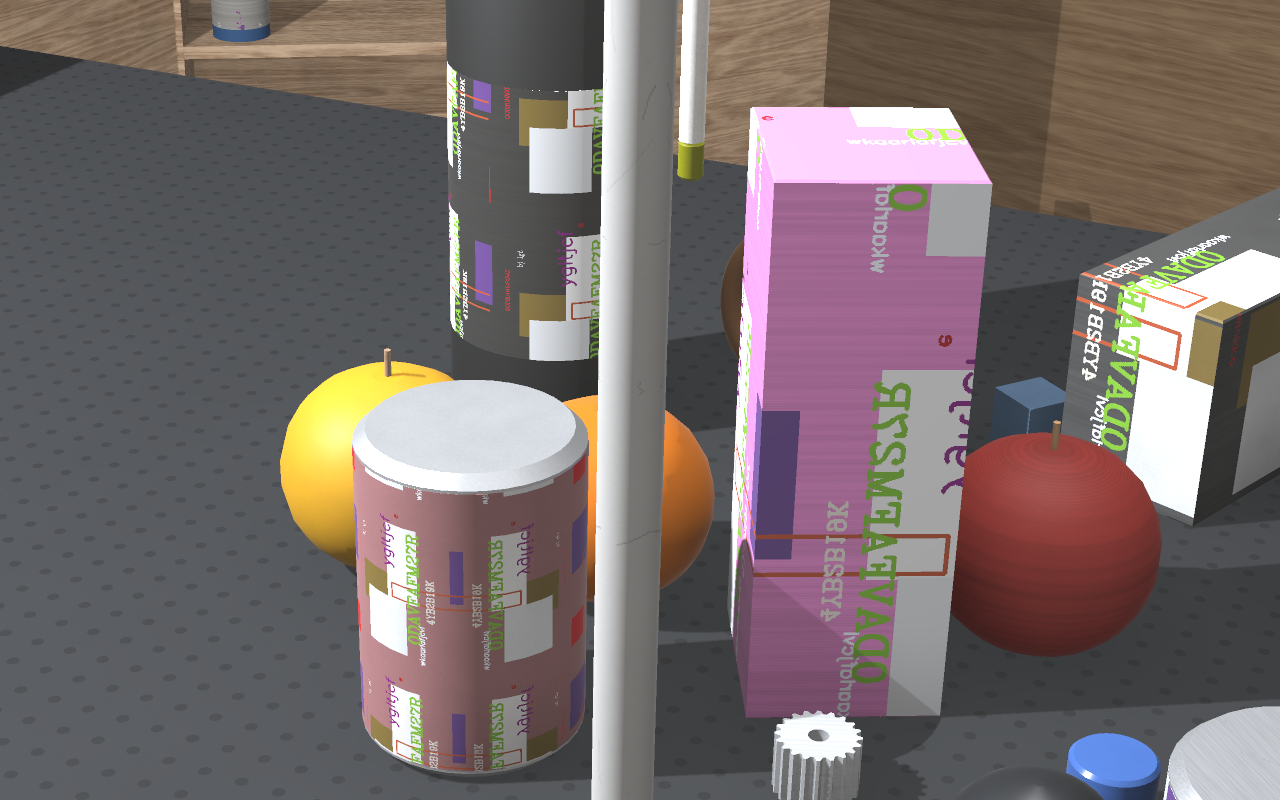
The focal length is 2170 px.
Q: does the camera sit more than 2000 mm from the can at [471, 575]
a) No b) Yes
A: a)
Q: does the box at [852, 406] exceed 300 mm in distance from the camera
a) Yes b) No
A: a)
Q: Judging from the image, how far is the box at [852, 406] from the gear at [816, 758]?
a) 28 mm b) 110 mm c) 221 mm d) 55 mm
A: b)
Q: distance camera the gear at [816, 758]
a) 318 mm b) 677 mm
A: b)
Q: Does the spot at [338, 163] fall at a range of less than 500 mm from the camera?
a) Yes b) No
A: b)
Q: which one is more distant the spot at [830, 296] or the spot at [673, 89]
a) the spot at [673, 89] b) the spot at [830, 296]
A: b)
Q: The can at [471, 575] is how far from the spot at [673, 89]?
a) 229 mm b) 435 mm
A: a)
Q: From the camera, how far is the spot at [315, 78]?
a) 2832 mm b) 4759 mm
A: a)
